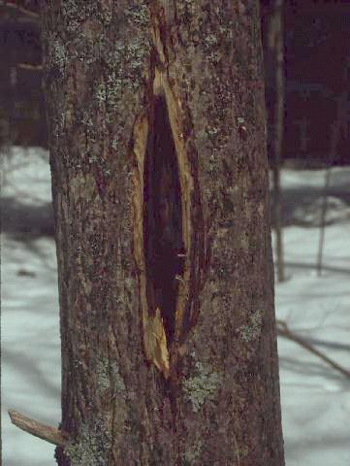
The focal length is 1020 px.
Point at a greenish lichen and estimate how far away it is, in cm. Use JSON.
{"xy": [201, 385], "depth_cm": 128.3}
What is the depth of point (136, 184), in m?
1.246
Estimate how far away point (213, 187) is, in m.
1.256
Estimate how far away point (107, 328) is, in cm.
128.3
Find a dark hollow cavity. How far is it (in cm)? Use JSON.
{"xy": [163, 218], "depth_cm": 125.5}
